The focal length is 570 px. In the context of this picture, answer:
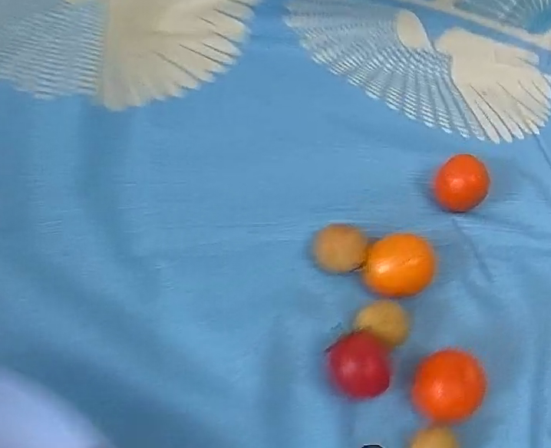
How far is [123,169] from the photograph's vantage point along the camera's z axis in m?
0.317

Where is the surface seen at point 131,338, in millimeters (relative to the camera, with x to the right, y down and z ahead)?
(-67, 53, 256)

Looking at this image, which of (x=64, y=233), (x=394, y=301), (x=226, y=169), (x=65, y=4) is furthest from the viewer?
(x=65, y=4)

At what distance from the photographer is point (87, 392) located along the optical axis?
23.4 centimetres

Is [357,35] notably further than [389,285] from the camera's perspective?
Yes

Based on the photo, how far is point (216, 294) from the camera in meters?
0.282

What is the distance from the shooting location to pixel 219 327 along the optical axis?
271mm

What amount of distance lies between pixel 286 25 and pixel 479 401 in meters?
0.303

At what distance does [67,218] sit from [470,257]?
0.236 m

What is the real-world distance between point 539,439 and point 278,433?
15.0 centimetres

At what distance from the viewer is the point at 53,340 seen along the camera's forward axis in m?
0.245

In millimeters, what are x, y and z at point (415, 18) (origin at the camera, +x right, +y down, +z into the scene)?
(124, -177, 457)

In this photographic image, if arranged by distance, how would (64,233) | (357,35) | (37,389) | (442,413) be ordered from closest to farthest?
(37,389)
(442,413)
(64,233)
(357,35)

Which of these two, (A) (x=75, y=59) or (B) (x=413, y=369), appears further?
(A) (x=75, y=59)

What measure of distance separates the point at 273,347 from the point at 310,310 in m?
0.030

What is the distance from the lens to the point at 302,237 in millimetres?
316

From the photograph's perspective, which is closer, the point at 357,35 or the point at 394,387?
the point at 394,387

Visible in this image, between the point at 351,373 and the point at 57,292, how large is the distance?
0.146m

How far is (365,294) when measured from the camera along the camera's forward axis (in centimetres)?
30.2

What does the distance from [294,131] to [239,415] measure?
19.1cm

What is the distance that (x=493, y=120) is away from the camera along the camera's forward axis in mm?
428

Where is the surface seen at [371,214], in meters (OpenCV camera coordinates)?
(0.057, -0.007, 0.338)

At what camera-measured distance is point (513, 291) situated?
1.080 feet
